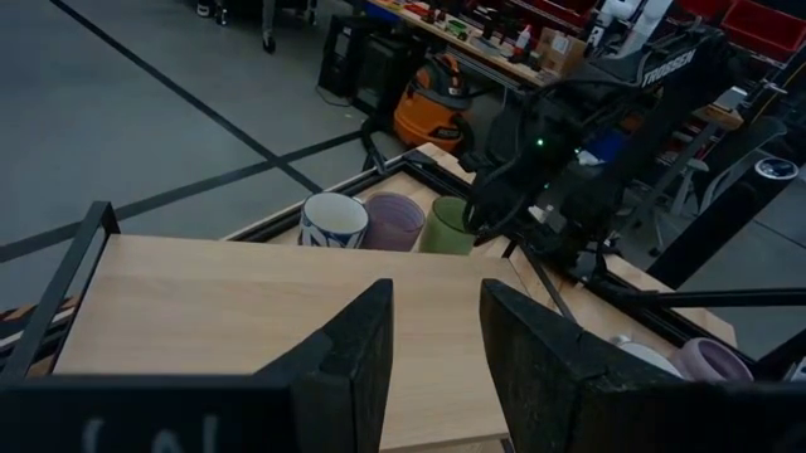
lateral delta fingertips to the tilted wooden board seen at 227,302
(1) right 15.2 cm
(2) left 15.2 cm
2
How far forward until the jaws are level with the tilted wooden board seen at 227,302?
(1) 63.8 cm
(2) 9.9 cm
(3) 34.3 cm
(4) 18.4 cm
4
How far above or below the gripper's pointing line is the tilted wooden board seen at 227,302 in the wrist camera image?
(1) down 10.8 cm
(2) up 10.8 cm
1
